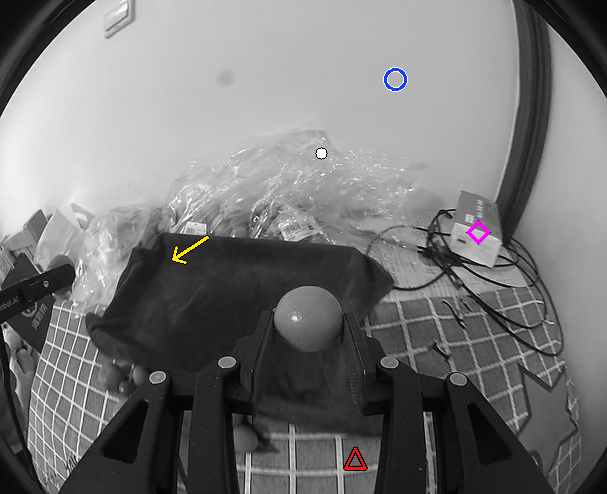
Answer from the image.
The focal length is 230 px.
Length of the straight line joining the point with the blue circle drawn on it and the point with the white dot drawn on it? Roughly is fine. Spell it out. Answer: Seven inches.
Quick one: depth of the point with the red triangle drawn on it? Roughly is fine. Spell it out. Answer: Six inches.
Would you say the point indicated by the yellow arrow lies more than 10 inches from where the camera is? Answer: Yep.
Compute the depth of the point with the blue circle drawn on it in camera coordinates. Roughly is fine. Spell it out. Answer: Eleven inches.
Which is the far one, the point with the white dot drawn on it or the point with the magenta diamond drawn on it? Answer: The point with the white dot drawn on it.
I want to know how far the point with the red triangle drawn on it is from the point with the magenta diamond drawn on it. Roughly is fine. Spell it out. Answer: Thirteen inches.
